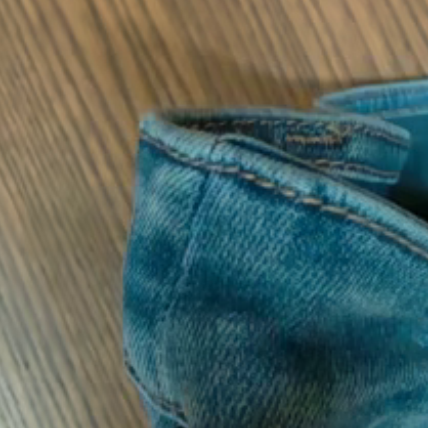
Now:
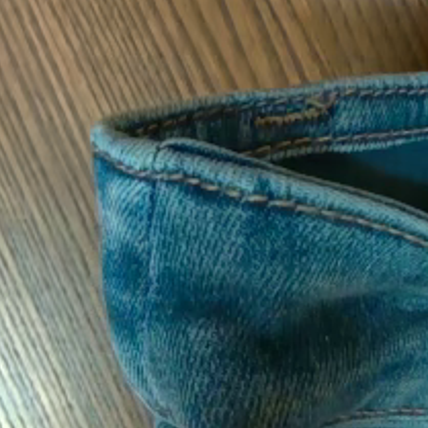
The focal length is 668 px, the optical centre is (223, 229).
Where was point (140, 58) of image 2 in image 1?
[46, 139]
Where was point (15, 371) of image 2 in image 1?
out of view
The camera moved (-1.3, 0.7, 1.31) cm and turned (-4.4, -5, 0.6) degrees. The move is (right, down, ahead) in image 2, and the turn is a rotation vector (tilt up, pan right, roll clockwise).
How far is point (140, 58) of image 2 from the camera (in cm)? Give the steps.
Same point in image 1: (46, 139)
Lens distortion: small
With the camera's turn undone = (46, 139) rotated by (4.4, 5, -0.6) degrees = (104, 90)
Parallax in x = 104 − 140 = -36 px
Pixels from centre = 104 − 223 = -119 px
Depth = (focal length × move right − pixels from centre × move ahead) / parallax = (668 × (-1.3) − (-119) × 1.31) / (-36) = (-868.4 − (-155.89)) / (-36) = -712.51 / (-36) = 19.8 cm
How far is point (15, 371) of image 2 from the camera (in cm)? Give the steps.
Same point in image 1: out of view, so can't triangulate
Depth by eye ≈ 21.3 cm
